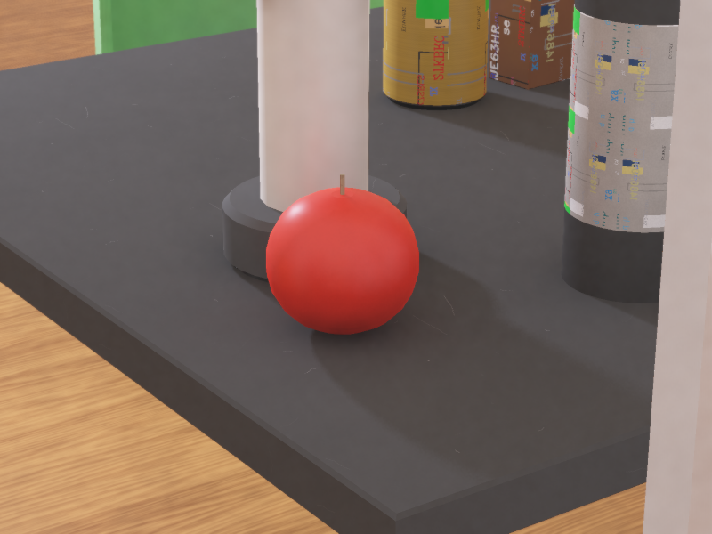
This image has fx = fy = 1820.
farther from viewpoint the surface at column 592, row 378 vs the surface at column 408, row 101	the surface at column 408, row 101
the surface at column 535, row 525–the surface at column 254, row 165 distance	1.056 m
the surface at column 535, row 525 depth value	2.118 m
closer: the surface at column 254, row 165 or the surface at column 421, row 290	the surface at column 421, row 290
